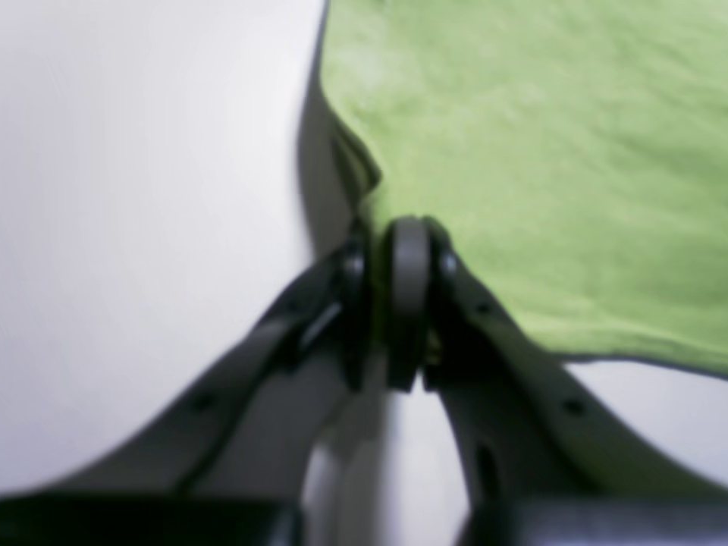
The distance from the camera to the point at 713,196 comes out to 5.6 in.
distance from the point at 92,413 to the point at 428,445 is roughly 3.3 in
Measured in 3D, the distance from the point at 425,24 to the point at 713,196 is 4.8 in.
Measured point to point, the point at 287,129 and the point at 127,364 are 2.8 in apart.
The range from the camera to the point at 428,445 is 4.5 in.
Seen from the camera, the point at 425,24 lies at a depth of 4.7 in.
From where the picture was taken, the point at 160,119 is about 4.1 in away.
